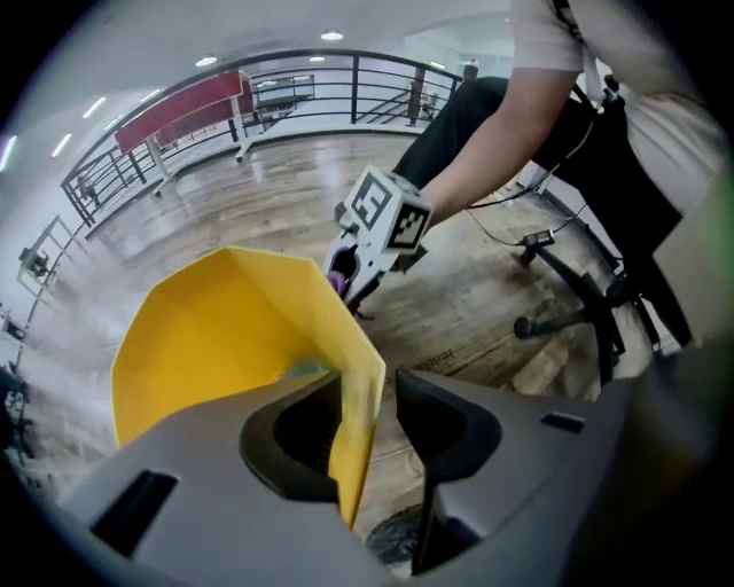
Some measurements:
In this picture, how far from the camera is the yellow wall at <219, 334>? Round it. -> 14 cm
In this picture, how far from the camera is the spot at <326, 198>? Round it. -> 71 cm
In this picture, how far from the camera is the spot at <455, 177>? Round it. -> 21 cm
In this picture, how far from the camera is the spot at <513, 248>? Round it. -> 62 cm
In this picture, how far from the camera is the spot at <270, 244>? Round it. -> 53 cm
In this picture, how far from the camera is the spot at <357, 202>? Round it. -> 19 cm
